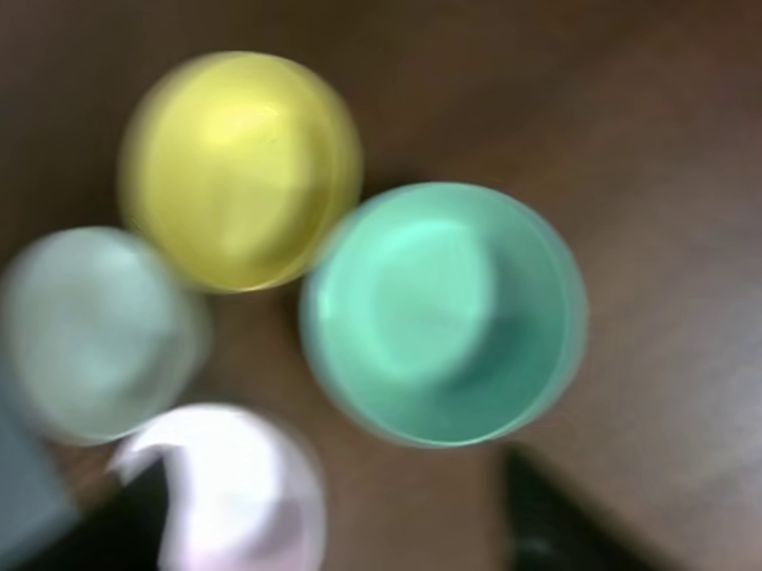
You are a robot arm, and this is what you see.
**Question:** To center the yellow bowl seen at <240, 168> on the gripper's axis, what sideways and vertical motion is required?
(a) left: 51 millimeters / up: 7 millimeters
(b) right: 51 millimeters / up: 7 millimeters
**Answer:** (a)

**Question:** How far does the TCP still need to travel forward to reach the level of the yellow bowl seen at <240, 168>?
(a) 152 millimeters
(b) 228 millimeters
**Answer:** (b)

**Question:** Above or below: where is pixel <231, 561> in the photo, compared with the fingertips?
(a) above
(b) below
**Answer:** (b)

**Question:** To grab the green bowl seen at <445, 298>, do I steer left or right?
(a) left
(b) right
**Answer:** (b)

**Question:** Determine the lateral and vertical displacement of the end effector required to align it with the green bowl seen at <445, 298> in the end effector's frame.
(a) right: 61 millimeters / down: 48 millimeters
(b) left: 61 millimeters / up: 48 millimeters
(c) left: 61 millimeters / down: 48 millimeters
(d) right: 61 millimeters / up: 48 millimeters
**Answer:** (a)

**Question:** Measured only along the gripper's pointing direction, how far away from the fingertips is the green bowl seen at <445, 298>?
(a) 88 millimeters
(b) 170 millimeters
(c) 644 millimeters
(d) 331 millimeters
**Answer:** (b)

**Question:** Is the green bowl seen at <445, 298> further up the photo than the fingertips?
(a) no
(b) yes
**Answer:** (b)

